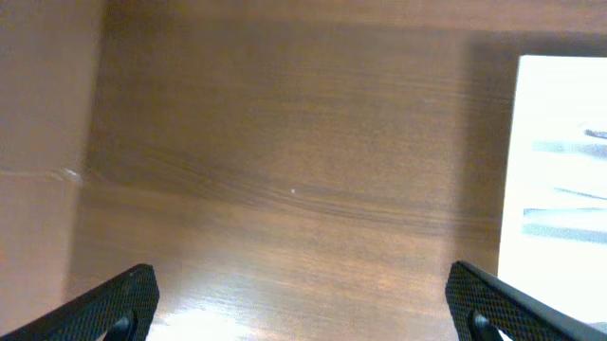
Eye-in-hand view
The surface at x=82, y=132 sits 0.499 m from the camera.
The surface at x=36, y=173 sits 0.462 m from the camera.
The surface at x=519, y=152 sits 0.338 m from the camera.
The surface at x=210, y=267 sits 0.451 m from the camera.
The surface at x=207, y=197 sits 0.456 m from the camera.
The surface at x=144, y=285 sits 0.089 m from the camera.
